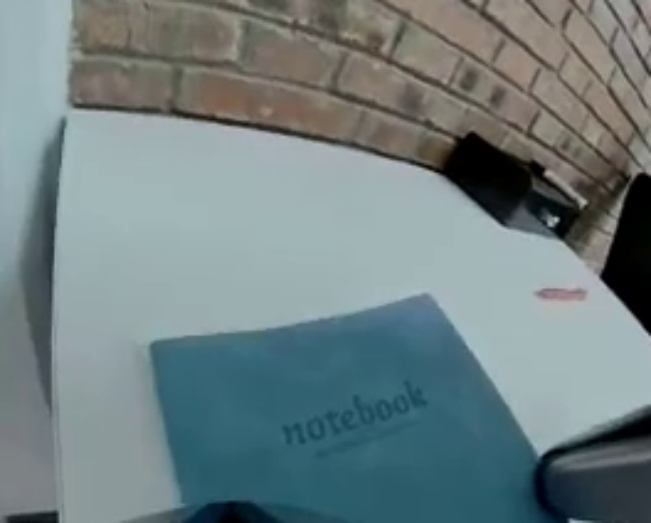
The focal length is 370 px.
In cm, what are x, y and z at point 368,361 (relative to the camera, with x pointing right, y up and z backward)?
(2.1, -4.6, -17.3)

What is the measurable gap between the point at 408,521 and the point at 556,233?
670 millimetres

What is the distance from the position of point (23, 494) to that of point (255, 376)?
0.55 m

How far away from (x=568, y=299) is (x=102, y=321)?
20.05 inches

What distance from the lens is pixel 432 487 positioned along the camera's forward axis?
0.14m

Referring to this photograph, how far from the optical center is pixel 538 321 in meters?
0.36

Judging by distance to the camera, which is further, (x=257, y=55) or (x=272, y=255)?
(x=257, y=55)

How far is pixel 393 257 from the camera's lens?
31.2cm

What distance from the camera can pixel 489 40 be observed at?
51.7 centimetres

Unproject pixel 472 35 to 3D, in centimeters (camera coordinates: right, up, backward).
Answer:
(21.2, 31.1, -49.8)

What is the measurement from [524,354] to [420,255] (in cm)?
11.8

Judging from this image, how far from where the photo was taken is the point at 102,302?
15.1cm

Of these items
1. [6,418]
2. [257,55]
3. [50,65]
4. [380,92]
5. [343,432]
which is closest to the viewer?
[343,432]

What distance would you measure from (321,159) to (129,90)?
0.726 feet

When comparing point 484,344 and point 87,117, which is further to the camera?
point 87,117

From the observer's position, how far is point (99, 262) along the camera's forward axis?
170 mm

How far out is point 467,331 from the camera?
0.28 m

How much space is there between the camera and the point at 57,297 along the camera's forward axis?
0.464ft

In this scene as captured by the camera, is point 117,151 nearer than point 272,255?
No

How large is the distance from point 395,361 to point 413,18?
0.45 meters

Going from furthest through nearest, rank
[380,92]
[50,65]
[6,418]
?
[380,92], [6,418], [50,65]

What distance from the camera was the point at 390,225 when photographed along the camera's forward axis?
0.36m

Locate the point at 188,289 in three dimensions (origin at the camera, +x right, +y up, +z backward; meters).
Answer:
(-0.070, -0.014, -0.183)
